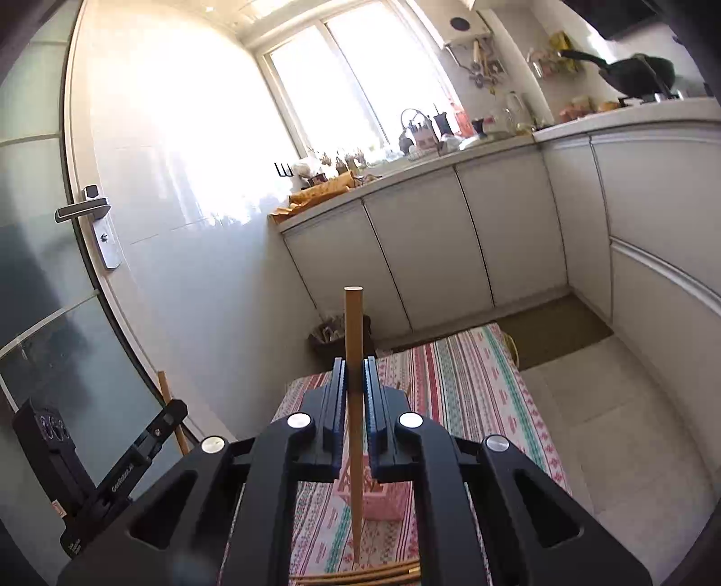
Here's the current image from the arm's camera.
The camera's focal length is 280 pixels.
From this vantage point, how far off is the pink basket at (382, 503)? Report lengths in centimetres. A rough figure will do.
30 centimetres.
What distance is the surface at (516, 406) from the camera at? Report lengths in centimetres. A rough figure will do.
42 centimetres.
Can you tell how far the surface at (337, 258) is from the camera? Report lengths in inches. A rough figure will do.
48 inches.
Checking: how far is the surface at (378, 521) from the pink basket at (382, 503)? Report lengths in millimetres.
79 millimetres.
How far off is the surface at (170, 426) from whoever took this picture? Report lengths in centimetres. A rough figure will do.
17 centimetres.
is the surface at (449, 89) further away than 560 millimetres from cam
Yes.
